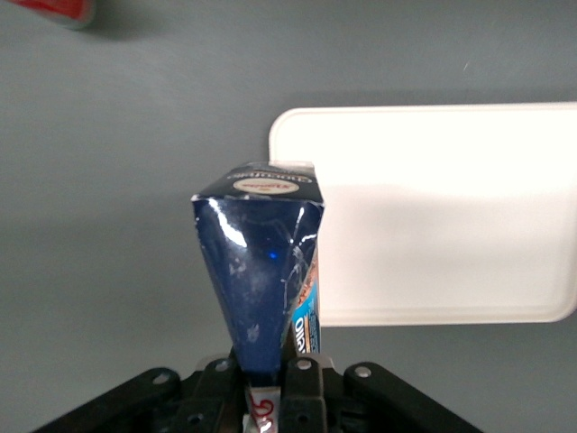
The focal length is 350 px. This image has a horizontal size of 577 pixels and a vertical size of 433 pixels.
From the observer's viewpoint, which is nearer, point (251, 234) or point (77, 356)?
point (251, 234)

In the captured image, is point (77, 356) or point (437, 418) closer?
point (437, 418)

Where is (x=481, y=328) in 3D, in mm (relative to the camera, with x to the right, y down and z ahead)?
(210, 118, 382)

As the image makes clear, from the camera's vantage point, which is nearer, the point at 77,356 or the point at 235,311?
the point at 235,311

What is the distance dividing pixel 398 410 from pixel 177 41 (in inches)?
12.46

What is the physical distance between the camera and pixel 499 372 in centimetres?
39.7

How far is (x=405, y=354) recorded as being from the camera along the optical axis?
38.7 cm

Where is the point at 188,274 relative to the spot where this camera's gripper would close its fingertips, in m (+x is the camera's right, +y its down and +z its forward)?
(-0.093, 0.003, 0.197)

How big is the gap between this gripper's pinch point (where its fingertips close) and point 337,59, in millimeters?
241

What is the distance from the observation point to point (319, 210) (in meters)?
0.104

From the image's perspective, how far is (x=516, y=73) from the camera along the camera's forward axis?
11.94 inches

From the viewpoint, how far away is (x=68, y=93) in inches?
12.16

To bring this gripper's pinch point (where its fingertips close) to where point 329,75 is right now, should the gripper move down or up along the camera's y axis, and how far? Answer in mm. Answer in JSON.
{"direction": "up", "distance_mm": 179}

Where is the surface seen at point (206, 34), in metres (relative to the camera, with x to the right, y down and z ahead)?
(-0.072, -0.159, 0.296)

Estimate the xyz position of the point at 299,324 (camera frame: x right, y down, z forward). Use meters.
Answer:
(0.003, 0.041, 0.139)

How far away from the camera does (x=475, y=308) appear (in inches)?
14.72

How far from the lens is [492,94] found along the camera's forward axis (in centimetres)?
30.9

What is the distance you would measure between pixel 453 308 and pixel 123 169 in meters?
0.366

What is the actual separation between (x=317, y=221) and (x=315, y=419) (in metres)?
0.052

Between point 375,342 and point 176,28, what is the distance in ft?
1.189

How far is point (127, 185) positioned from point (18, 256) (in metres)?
0.141

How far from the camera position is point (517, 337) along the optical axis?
0.385 meters

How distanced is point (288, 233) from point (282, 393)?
0.048 metres

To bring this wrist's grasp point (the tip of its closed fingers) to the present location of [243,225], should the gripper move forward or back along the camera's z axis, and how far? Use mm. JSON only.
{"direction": "back", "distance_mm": 63}

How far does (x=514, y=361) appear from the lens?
0.393 m
